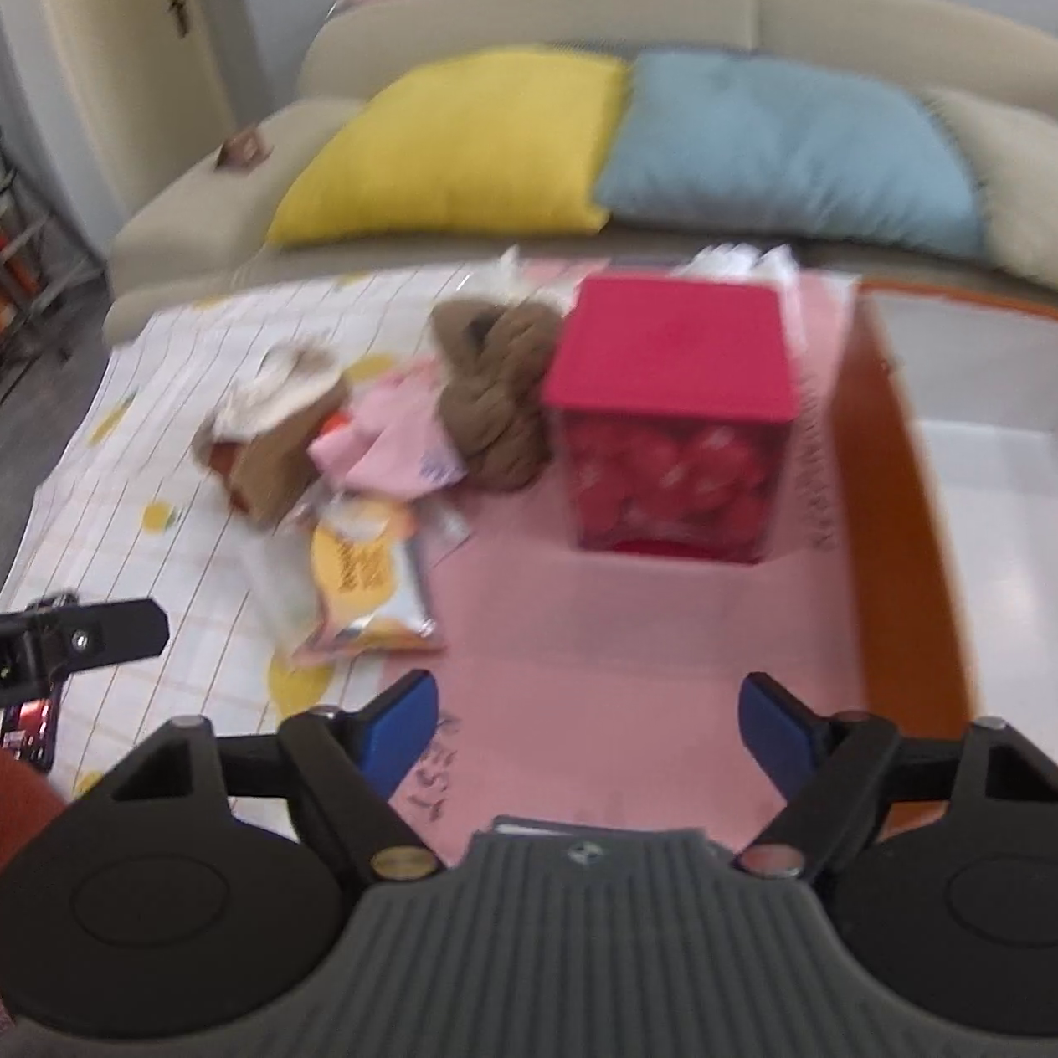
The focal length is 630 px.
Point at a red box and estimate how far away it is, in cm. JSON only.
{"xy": [671, 398], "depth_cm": 28.6}
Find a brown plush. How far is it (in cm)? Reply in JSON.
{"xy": [499, 349], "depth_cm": 39.6}
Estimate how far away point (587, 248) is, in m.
0.606
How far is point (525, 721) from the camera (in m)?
0.323
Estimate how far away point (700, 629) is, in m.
0.347
